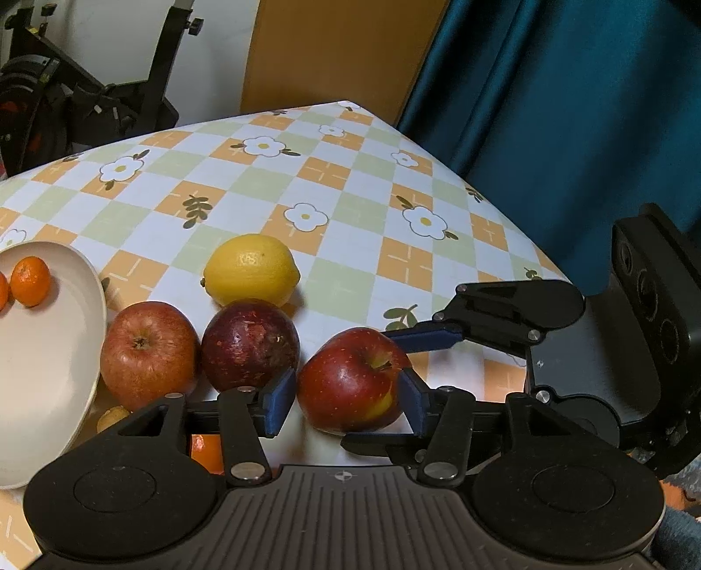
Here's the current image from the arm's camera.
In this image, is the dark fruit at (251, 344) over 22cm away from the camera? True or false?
false
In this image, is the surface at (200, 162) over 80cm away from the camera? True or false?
false
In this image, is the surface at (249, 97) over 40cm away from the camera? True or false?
true
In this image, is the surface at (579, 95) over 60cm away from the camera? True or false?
false
